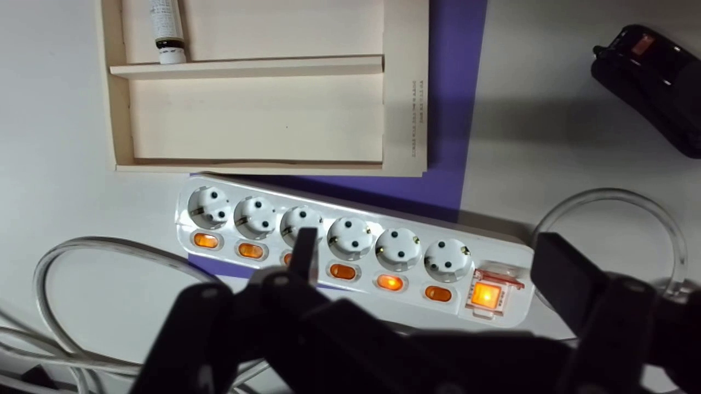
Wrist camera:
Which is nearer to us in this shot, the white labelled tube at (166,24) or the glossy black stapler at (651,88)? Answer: the glossy black stapler
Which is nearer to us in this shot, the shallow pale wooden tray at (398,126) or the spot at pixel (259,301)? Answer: the spot at pixel (259,301)
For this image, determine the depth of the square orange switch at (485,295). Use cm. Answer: around 33.9 centimetres
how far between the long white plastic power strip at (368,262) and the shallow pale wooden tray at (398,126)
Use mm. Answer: around 118 millimetres
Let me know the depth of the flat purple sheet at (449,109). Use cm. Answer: around 35.5 centimetres
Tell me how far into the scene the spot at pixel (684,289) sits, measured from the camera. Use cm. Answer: around 36.1 centimetres
